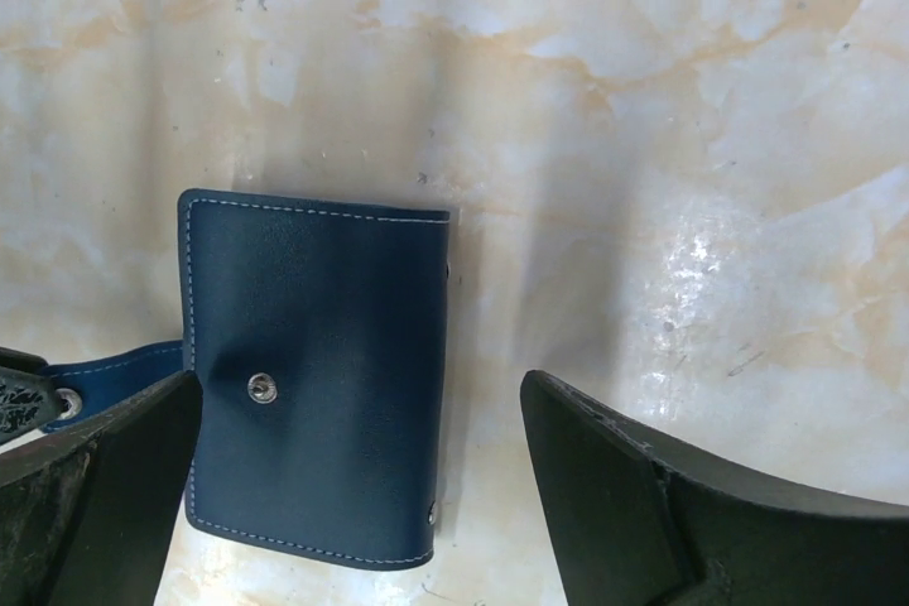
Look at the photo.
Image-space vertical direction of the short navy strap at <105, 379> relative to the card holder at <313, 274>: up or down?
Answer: down
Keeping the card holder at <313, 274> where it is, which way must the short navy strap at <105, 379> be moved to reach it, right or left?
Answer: right
